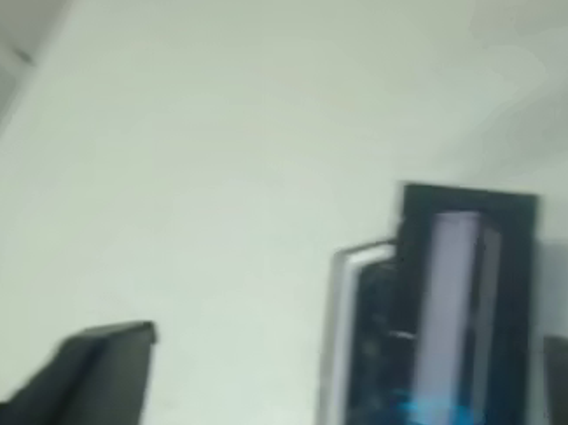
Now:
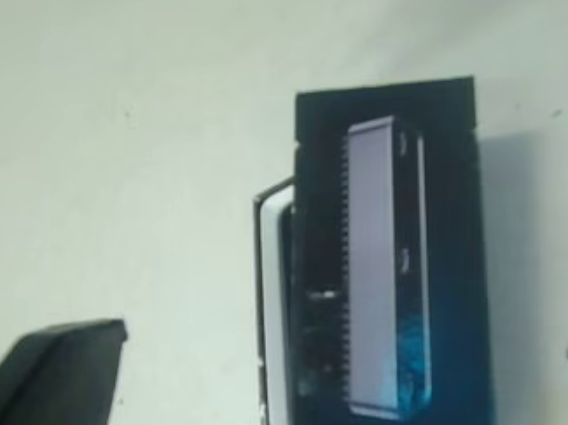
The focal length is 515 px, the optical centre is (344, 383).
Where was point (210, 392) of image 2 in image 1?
[264, 406]
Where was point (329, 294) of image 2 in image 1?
[408, 335]
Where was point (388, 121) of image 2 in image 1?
[474, 215]
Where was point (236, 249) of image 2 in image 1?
[307, 290]
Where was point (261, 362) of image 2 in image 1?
[320, 384]
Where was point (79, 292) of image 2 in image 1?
[147, 303]
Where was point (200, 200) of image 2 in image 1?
[279, 245]
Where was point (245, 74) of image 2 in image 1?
[336, 153]
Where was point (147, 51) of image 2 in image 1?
[247, 117]
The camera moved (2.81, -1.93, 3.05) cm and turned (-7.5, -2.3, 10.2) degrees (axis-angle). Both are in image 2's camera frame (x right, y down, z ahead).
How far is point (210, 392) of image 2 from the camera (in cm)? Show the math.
In image 1: (264, 406)
Lens distortion: small
With the camera's turn undone = (264, 406) rotated by (7.5, 2.3, -10.2) degrees = (284, 351)
Disparity in x = 284 - 210 = 74 px
Pixels from centre = 284 - 344 = -60 px
Depth = (focal length × move right - pixels from centre × move ahead) / disparity = (515 × 2.81 - (-60) × 3.05) / 74 = (1447.15 - (-183)) / 74 = 1630.15 / 74 = 22.0 cm
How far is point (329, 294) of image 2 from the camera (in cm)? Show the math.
In image 1: (408, 335)
Lens distortion: small
With the camera's turn undone = (408, 335) rotated by (7.5, 2.3, -10.2) degrees = (415, 253)
Disparity in x = 415 - 329 = 86 px
Pixels from centre = 415 - 344 = 71 px
Depth = (focal length × move right - pixels from centre × move ahead) / disparity = (515 × 2.81 - 71 × 3.05) / 86 = (1447.15 - 216.55) / 86 = 1230.6 / 86 = 14.3 cm
